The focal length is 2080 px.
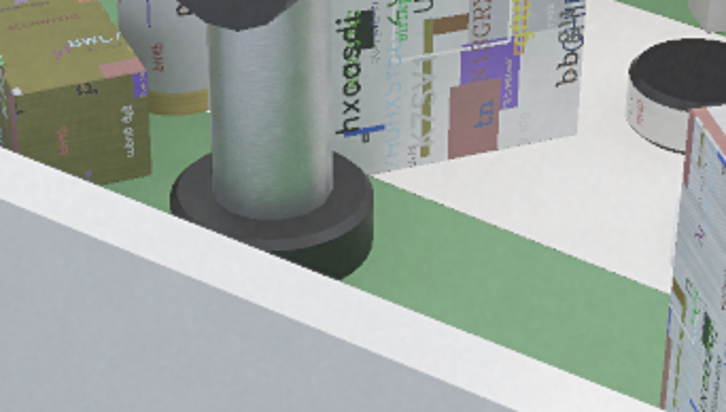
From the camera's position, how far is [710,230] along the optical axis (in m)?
0.77

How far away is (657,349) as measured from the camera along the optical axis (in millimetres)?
1010

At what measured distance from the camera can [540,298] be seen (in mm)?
1045

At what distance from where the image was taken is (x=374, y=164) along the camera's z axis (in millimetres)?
1138

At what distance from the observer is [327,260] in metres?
1.04
